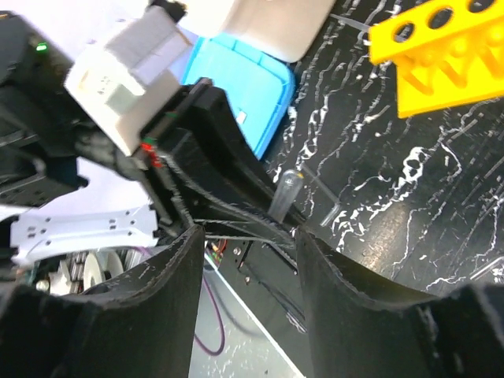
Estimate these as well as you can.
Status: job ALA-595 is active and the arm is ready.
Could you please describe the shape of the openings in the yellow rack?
The openings in the yellow rack are round.

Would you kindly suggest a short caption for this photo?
Robot gripper over a dark marbled tabletop

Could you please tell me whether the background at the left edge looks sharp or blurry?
The background at the left edge looks rather blurry.

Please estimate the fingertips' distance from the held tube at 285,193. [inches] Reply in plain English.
Distance from the fingertips to the held tube at 285,193: 2.0 inches.

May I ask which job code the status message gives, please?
ALA-595

